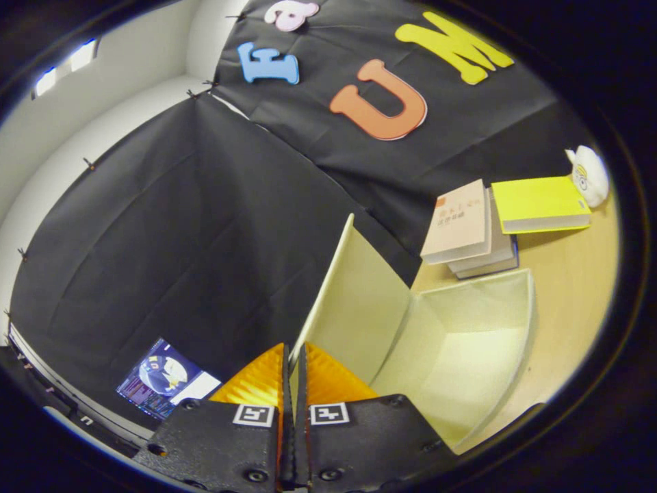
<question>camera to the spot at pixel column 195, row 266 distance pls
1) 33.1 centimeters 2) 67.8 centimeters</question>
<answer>2</answer>
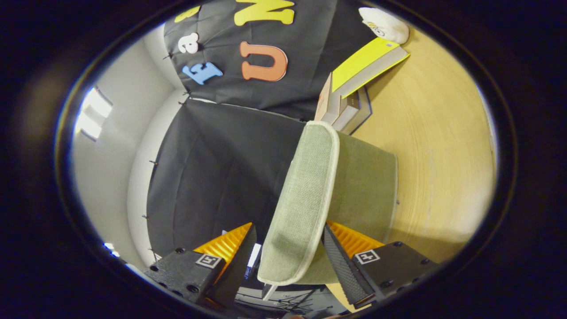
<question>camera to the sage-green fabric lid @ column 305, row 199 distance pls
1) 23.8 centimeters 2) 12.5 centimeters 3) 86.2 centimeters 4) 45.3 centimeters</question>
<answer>2</answer>
